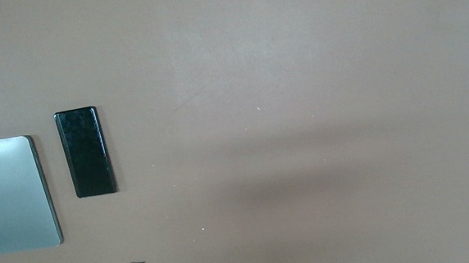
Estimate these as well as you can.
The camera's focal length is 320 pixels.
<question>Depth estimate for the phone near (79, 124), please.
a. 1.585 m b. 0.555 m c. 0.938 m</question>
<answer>b</answer>
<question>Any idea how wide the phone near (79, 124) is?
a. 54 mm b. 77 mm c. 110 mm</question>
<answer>b</answer>
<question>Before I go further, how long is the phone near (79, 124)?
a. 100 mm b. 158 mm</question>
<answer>b</answer>
